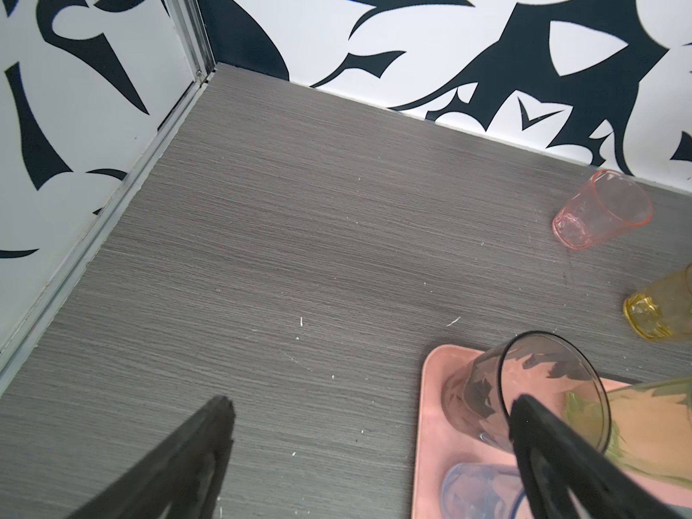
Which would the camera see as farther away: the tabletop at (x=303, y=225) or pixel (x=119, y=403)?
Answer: the tabletop at (x=303, y=225)
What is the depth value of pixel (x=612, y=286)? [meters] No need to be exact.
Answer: roughly 0.40 m
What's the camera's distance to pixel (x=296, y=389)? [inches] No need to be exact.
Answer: roughly 12 in
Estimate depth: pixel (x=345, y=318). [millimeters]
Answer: roughly 349 mm
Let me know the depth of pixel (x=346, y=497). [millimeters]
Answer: roughly 281 mm
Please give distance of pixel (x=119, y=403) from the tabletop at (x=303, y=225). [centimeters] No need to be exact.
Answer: roughly 25 cm
